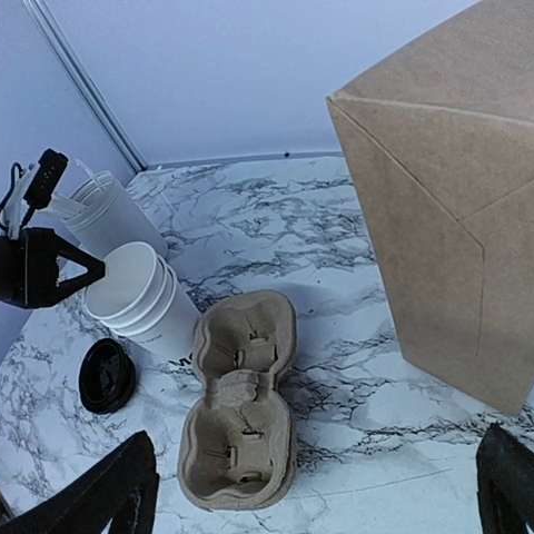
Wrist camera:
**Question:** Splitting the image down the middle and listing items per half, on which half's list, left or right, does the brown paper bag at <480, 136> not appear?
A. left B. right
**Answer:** A. left

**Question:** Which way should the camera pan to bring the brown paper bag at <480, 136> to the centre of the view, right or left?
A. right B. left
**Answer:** A. right

